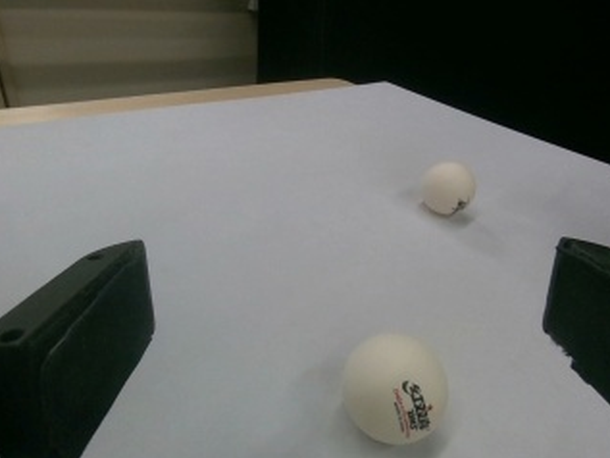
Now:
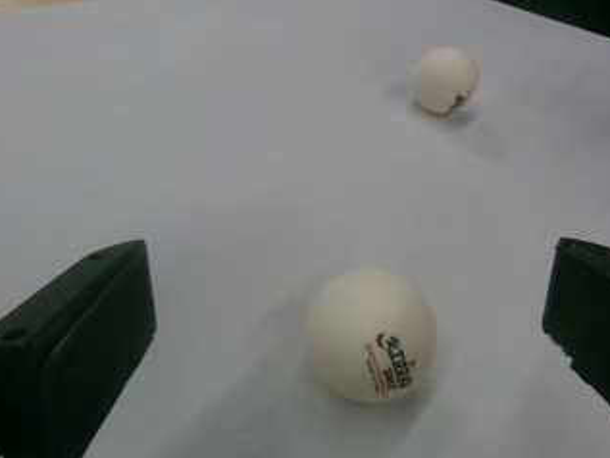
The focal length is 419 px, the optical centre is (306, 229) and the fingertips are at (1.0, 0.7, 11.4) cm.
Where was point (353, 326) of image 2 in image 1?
[383, 375]
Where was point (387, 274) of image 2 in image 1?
[408, 338]
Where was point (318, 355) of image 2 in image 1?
[352, 401]
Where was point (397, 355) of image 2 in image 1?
[418, 399]
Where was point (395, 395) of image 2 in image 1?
[416, 436]
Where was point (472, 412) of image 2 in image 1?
out of view
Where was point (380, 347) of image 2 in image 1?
[404, 392]
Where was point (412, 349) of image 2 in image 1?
[430, 397]
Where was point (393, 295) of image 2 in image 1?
[415, 353]
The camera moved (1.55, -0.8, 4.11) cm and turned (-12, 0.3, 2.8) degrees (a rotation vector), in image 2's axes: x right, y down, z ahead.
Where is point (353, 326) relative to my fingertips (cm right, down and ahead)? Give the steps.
In image 1: (383, 375)
Lens distortion: small
With the camera's turn undone = (383, 375) rotated by (12, -0.3, -2.8) degrees = (382, 278)
Shift in y = 278 − 326 = -48 px
Pixels from centre = 278 − 229 = 49 px
Depth = (focal length × move down − pixels from centre × move ahead) / shift = (419 × (-0.8) − 49 × 4.11) / (-48) = (-335.2 − 201.39) / (-48) = -536.59 / (-48) = 11.2 cm
Right of the camera = (x − centre x) × depth / focal length = (353 − 306) × 11.2 / 419 = 1.3 cm
Down from the camera = (y − centre y) × depth / focal length = (326 − 229) × 11.2 / 419 = 2.6 cm
From the fingertips = (right, down, depth) − fingertips = (1.3, 2.6, 11.2) − (1.0, 0.7, 11.4) = (0.3, 1.9, -0.2) cm
Between the fingers? maybe
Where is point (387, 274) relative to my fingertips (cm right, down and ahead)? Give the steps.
In image 1: (408, 338)
Lens distortion: small
With the camera's turn undone = (408, 338) rotated by (12, -0.3, -2.8) degrees = (406, 243)
Shift in y = 243 − 274 = -31 px
Pixels from centre = 243 − 229 = 14 px
Depth = (focal length × move down − pixels from centre × move ahead) / shift = (419 × (-0.8) − 14 × 4.11) / (-31) = (-335.2 − 57.54) / (-31) = -392.74 / (-31) = 12.7 cm
Right of the camera = (x − centre x) × depth / focal length = (387 − 306) × 12.7 / 419 = 2.5 cm
Down from the camera = (y − centre y) × depth / focal length = (274 − 229) × 12.7 / 419 = 1.4 cm
From the fingertips = (right, down, depth) − fingertips = (2.5, 1.4, 12.7) − (1.0, 0.7, 11.4) = (1.5, 0.7, 1.3) cm
Between the fingers? maybe
